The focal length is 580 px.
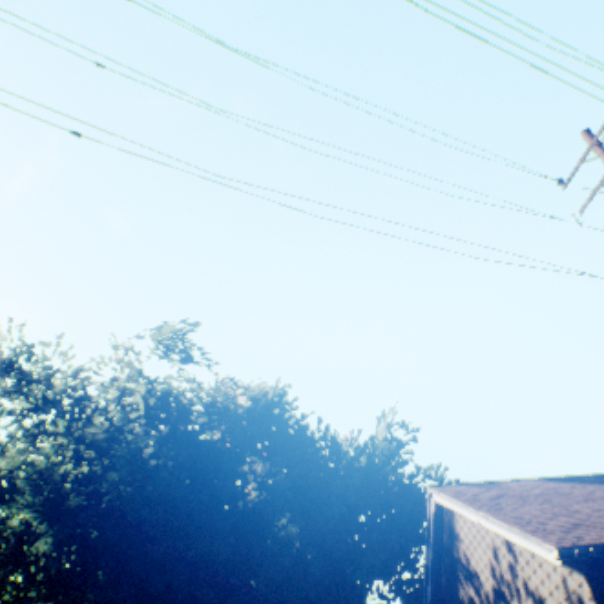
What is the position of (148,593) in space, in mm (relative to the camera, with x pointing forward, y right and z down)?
(30143, -7548, 15001)

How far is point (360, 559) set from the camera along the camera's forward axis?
31.6 metres

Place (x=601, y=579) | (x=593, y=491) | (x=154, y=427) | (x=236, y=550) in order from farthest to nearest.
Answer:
(x=154, y=427)
(x=236, y=550)
(x=593, y=491)
(x=601, y=579)

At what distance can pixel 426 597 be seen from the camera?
54.6ft

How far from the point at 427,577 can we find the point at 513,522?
19.9 feet

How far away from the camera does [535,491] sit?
49.2 feet

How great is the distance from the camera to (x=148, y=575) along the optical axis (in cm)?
2959

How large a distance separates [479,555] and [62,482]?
823 inches

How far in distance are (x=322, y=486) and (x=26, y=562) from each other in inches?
578

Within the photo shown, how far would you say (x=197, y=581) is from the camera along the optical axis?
3011cm

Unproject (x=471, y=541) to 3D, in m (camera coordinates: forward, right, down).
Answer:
(14.56, 4.50, 6.38)

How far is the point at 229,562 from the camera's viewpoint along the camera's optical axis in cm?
2963

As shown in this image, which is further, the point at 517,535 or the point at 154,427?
the point at 154,427

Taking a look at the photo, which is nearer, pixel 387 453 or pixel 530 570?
pixel 530 570

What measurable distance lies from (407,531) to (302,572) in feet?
21.3

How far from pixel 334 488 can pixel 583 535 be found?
78.5ft

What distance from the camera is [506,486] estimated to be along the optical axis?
1602 cm

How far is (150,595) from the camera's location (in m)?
30.1

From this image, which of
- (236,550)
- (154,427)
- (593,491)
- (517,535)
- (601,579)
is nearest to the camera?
(601,579)

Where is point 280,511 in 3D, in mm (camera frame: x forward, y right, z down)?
(33346, -1074, 12265)

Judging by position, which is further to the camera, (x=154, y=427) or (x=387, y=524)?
(x=154, y=427)

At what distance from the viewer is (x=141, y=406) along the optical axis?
118 feet

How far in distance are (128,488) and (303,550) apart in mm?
10977
